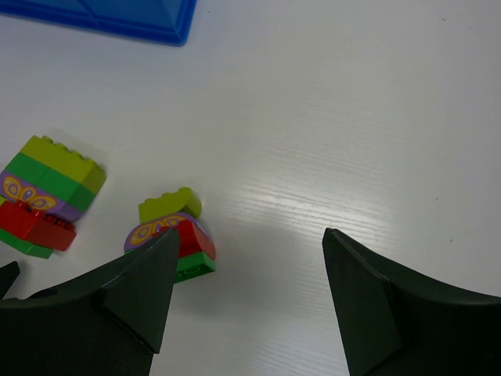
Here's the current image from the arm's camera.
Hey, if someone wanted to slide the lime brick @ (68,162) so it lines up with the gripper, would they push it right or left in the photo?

Right

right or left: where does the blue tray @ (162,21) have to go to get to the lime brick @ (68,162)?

Left

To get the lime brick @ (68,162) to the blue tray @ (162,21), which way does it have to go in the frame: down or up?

Up

